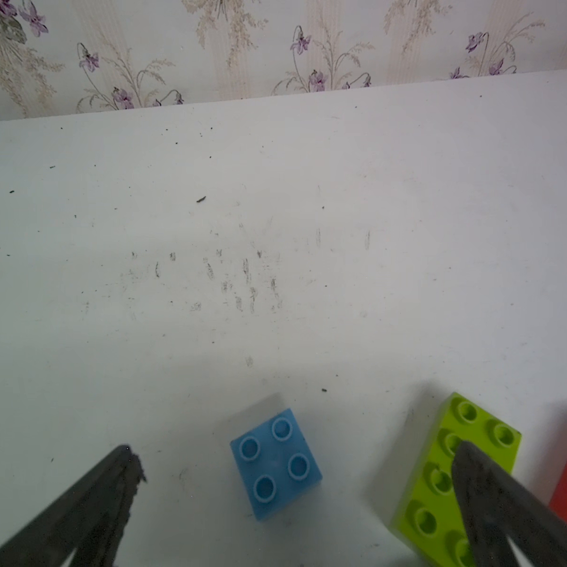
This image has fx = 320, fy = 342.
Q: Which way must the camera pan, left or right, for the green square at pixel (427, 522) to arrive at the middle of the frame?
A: right
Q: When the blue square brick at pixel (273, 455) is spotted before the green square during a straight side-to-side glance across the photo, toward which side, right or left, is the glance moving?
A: right
